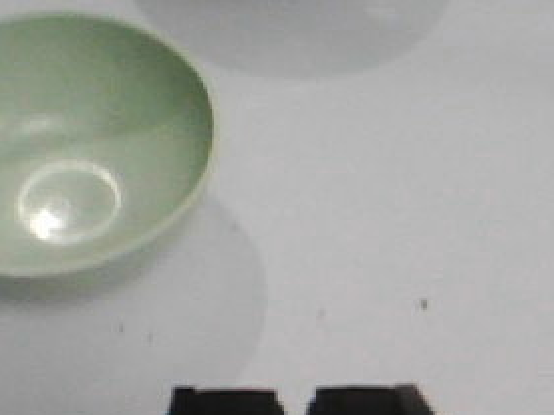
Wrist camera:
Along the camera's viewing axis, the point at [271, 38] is 49.6 cm out.
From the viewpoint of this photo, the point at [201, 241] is 42.3 cm away.
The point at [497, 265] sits 42.3 cm from the camera.
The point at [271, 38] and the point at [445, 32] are 9.0 cm apart.
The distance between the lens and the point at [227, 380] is 38.6 cm.
